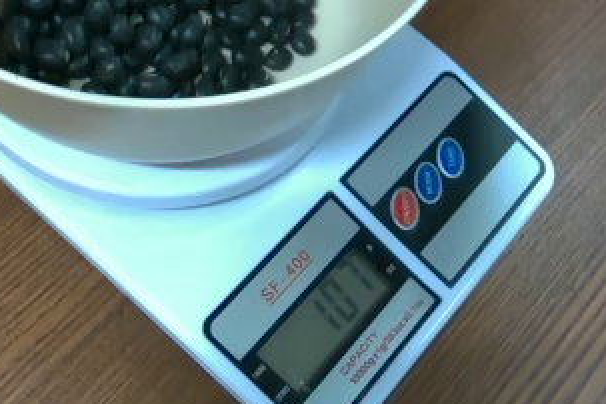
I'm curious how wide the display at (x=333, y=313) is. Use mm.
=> 20 mm.
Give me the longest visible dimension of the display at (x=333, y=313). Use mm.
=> 51 mm.
